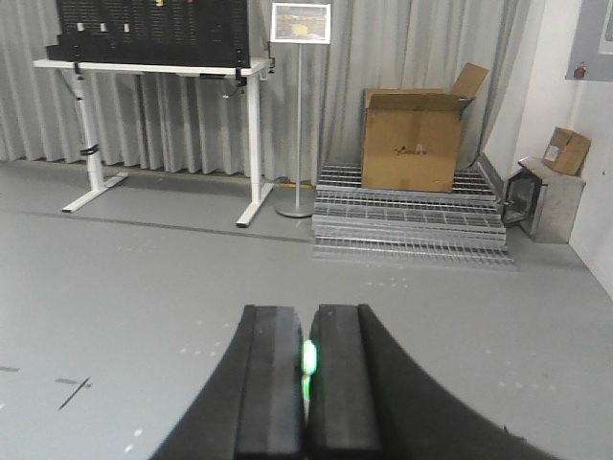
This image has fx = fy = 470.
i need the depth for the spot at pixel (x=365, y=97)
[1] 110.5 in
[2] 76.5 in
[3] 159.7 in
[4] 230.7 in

1

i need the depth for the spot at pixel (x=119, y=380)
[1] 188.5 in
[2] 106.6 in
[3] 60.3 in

3

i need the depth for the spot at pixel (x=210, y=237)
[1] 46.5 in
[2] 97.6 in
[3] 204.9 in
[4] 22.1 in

2

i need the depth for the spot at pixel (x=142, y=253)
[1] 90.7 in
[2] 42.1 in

1

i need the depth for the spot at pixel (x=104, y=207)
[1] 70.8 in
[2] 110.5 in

2

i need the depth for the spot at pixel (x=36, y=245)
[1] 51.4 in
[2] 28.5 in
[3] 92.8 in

3

